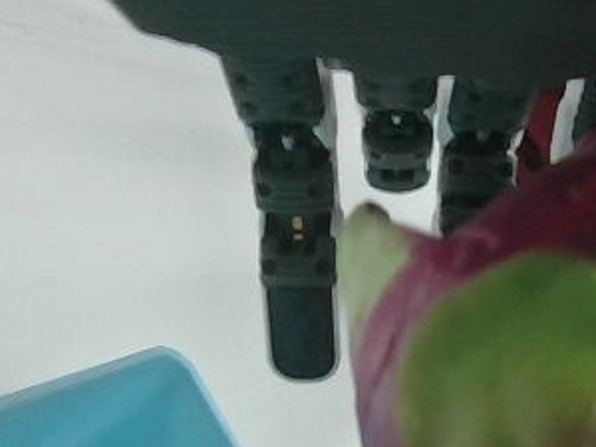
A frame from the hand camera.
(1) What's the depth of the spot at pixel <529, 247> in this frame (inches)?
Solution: Around 4in
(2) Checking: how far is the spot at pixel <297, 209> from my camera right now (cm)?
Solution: Around 16cm
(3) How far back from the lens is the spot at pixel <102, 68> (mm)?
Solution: Around 633mm
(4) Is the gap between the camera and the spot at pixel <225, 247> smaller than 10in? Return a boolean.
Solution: False
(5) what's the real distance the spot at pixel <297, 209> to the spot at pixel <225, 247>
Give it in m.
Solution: Around 0.46m
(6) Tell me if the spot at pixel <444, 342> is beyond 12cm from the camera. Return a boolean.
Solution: False
